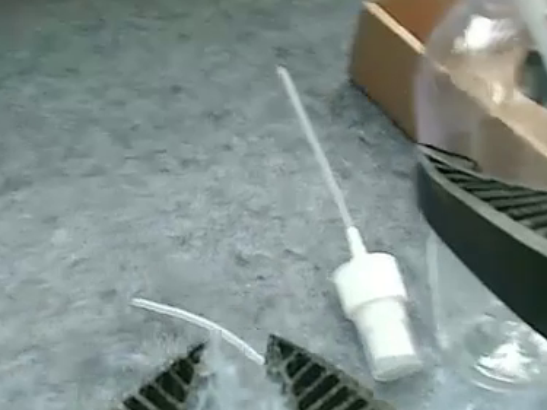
(1) i need the depth for pixel <79, 187>
Solution: 268 mm
(2) Please give distance of pixel <363, 82> from pixel <123, 295>.
Solution: 155 mm
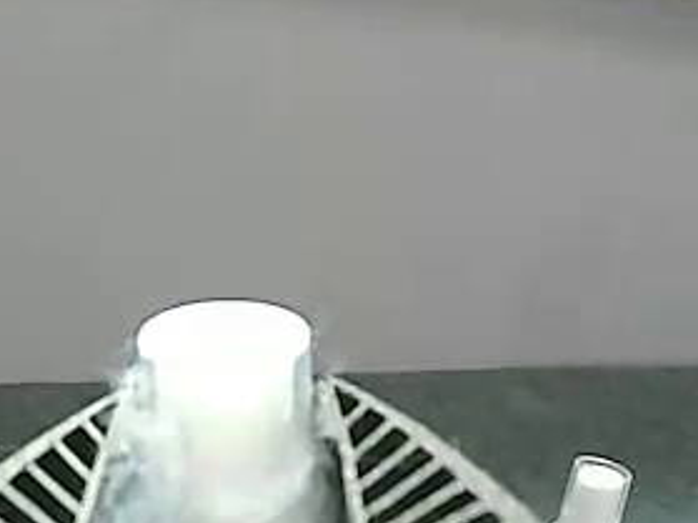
(3) i need the depth for pixel <106, 156>
Solution: 477 mm
(4) Please give distance of pixel <689, 511> from pixel <106, 156>.
Solution: 356 mm
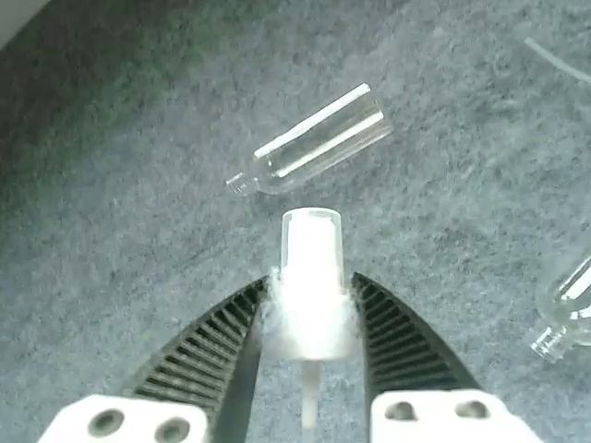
(5) i need the depth for pixel <488, 196>
Solution: 244 mm
(6) Please give distance of pixel <71, 38> from pixel <231, 350>.
Solution: 387 mm
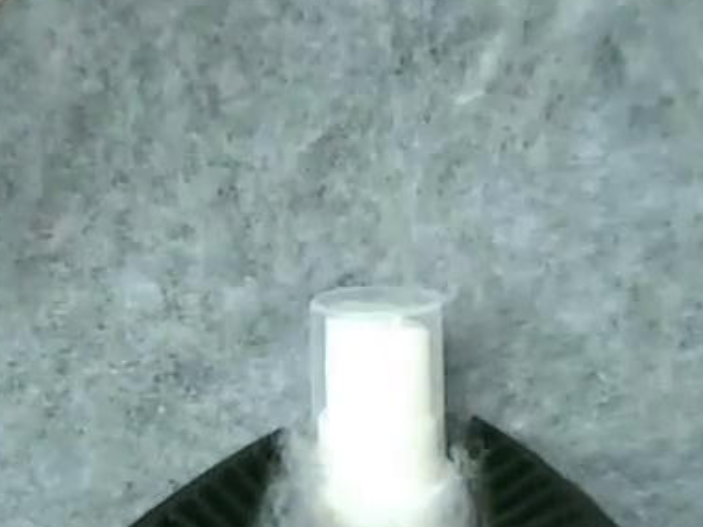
(7) i need the depth for pixel <689, 500>
Solution: 122 mm
(8) Please give distance of pixel <370, 274> from pixel <500, 187>.
Solution: 21 mm
